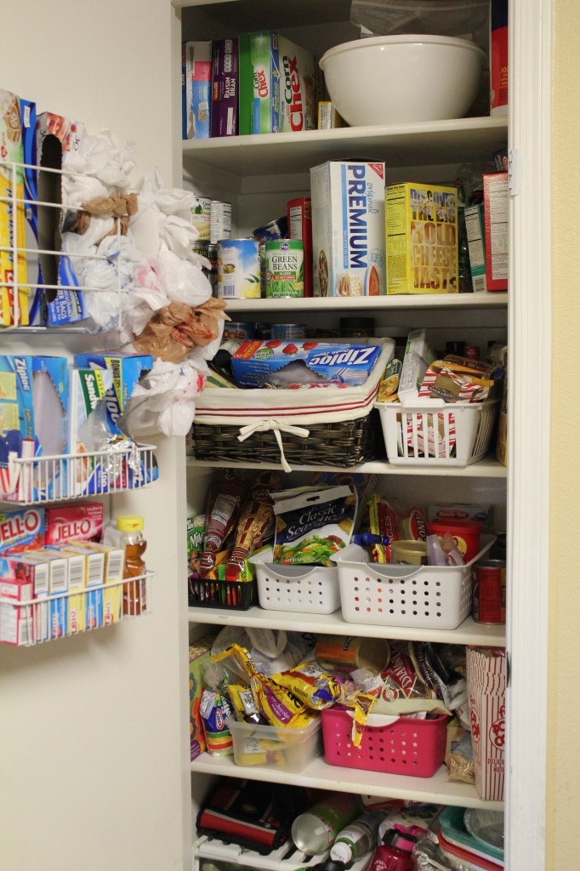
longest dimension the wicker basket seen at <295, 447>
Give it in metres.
0.34 m or so.
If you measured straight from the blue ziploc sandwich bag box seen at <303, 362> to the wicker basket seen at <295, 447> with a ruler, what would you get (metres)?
I'd say 0.16 m.
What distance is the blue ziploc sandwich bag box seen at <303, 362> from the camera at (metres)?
2.51 m or so.
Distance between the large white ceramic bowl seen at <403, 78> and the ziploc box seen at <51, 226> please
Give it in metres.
It comes to 0.74 m.
